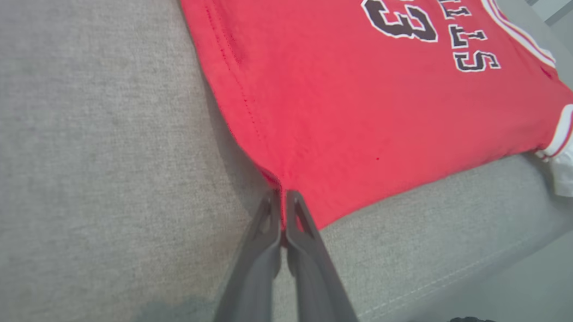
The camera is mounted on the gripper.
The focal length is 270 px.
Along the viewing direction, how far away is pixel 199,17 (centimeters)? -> Depth: 14.9 centimeters.
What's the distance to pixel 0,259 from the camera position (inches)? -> Roughly 3.5 inches from the viewpoint.
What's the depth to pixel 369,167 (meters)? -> Maybe 0.152 meters.
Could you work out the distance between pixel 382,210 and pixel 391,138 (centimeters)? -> About 4.5 centimeters.
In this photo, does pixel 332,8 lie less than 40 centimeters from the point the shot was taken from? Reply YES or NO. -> YES.
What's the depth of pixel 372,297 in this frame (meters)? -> 0.139 meters or so.
